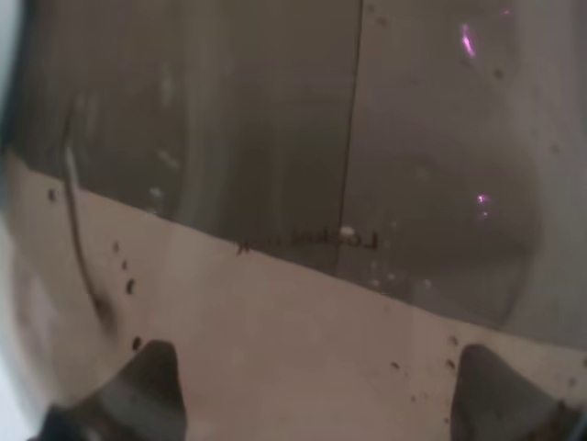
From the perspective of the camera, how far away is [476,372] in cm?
10.1

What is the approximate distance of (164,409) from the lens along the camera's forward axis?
11.0cm

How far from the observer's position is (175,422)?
0.389 feet

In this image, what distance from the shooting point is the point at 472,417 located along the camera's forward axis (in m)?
0.104

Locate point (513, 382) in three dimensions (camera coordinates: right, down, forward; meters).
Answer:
(0.039, 0.029, 0.101)

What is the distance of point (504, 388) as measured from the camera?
97 mm

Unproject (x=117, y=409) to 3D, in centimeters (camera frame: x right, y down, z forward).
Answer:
(-3.0, 3.1, 9.4)

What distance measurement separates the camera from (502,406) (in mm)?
92

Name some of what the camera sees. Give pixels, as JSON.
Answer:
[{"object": "bottle", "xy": [348, 184]}]

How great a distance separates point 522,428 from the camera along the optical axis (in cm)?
8.5

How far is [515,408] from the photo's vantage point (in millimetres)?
90
